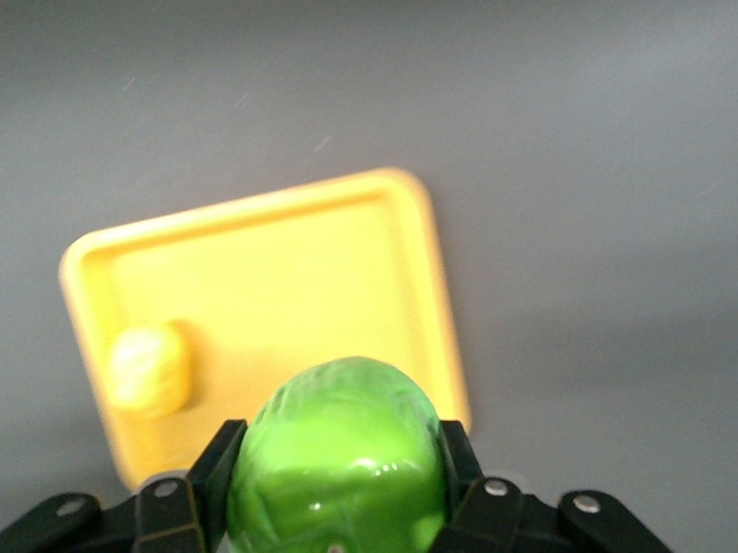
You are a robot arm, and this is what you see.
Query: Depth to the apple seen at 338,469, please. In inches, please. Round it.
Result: 5 in
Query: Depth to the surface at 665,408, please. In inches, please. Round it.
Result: 17 in
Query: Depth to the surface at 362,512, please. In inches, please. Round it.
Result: 5 in
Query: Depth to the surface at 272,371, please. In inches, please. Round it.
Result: 18 in
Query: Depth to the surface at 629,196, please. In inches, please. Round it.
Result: 16 in
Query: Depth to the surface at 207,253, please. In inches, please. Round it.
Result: 17 in
